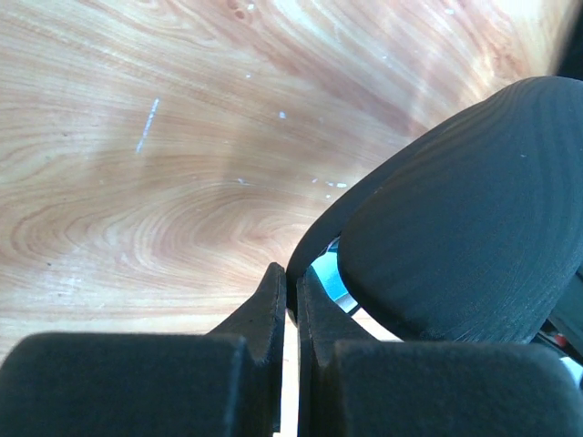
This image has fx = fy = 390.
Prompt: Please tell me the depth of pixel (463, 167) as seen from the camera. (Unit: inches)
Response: Roughly 5.0 in.

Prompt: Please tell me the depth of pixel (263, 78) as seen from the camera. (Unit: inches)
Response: Roughly 7.3 in.

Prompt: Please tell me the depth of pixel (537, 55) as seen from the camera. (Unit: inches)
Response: Roughly 16.8 in.

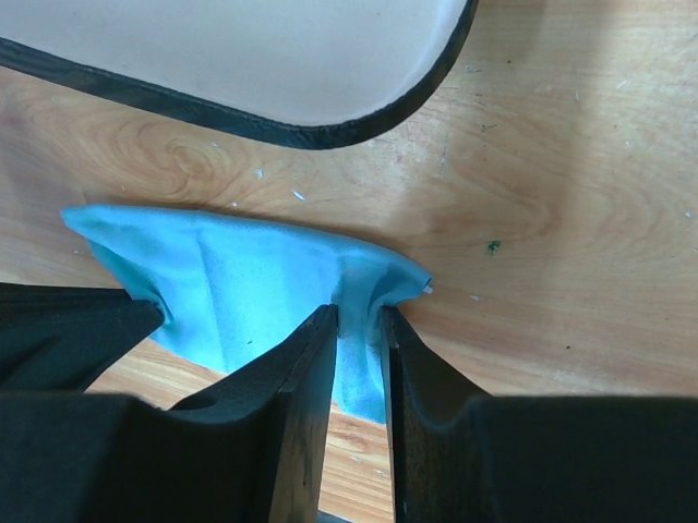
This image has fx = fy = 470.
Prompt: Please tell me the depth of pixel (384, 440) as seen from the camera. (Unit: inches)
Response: Roughly 7.2 in.

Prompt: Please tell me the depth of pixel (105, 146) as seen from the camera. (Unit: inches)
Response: Roughly 6.6 in.

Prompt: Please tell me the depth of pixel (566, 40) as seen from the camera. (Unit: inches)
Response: Roughly 3.8 in.

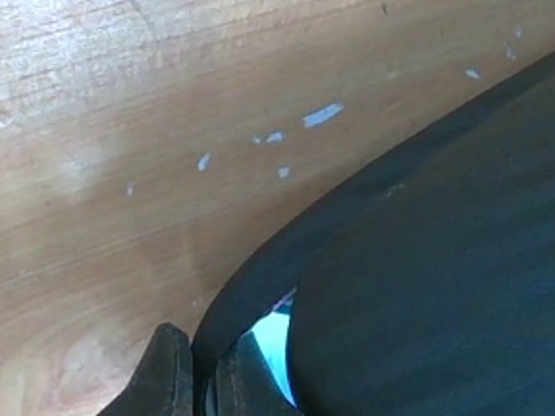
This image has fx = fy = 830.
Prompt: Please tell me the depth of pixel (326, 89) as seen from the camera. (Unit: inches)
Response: Roughly 6.4 in.

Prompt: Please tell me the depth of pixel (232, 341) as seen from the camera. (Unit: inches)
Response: Roughly 4.9 in.

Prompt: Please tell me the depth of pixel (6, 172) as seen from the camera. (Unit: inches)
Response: Roughly 5.3 in.

